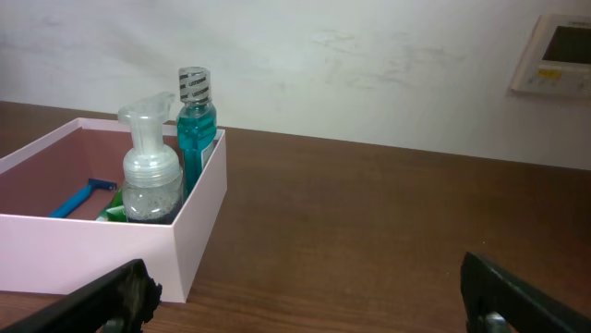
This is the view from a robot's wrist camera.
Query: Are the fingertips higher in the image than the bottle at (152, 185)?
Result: No.
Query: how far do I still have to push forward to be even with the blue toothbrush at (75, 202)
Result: 239 mm forward.
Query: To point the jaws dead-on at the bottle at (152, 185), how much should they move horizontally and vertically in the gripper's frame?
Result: To line the gripper up with the bottle at (152, 185) in its own frame, it should move 110 mm left and 40 mm down.
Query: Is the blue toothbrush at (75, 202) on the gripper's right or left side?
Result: Left!
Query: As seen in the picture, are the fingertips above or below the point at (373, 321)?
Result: The fingertips appear above the point at (373, 321) in the picture.
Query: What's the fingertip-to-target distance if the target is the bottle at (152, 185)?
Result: Something like 178 mm.
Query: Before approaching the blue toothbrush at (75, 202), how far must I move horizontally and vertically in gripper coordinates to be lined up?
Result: The gripper should go 268 mm left and 120 mm down.
